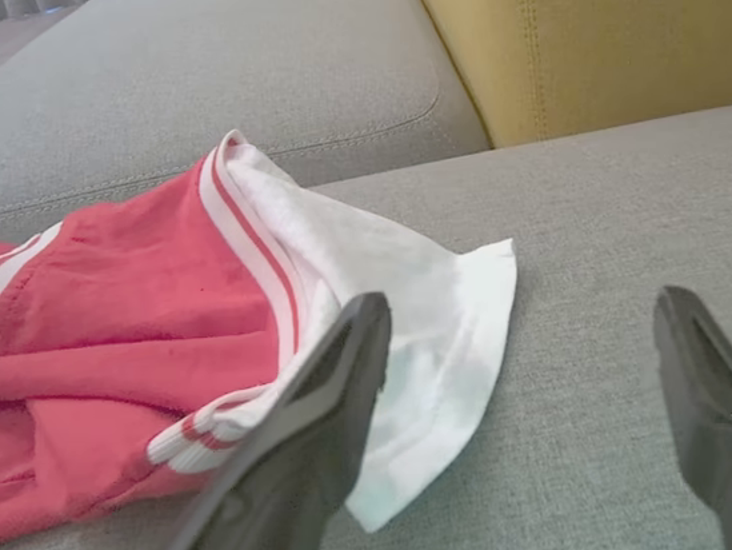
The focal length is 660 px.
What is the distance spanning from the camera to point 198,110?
22.67 inches

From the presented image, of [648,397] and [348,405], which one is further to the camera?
[648,397]

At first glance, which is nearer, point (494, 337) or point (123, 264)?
point (494, 337)

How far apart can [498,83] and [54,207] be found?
0.348 metres

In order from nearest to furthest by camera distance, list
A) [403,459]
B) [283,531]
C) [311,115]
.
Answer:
[283,531], [403,459], [311,115]

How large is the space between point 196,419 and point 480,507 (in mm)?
73

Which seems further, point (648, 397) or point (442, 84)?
point (442, 84)

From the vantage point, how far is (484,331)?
210 millimetres

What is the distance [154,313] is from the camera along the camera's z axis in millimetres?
228

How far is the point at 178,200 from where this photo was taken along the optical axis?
0.265m

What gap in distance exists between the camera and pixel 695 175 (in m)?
0.282

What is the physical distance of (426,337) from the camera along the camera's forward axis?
0.202 metres

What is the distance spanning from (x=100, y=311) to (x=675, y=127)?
11.82 inches

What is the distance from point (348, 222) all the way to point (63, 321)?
0.092 metres

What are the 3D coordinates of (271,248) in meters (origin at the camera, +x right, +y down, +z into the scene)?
(-0.030, -0.009, 0.226)

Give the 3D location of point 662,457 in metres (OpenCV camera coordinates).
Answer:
(0.078, 0.049, 0.165)

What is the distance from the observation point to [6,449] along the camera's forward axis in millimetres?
214

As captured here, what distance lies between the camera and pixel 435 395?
189 millimetres

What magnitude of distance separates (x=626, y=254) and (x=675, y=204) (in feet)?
0.151

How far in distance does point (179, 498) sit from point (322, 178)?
1.187 ft

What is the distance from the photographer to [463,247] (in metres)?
0.270

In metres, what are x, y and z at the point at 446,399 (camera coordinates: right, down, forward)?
(0.023, 0.036, 0.189)

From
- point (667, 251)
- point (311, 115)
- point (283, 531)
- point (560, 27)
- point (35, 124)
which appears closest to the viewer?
point (283, 531)
